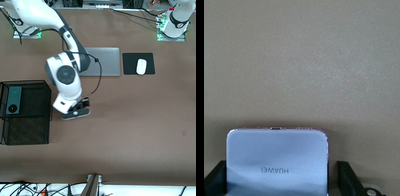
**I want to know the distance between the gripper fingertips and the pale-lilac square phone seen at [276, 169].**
Around 4.0cm

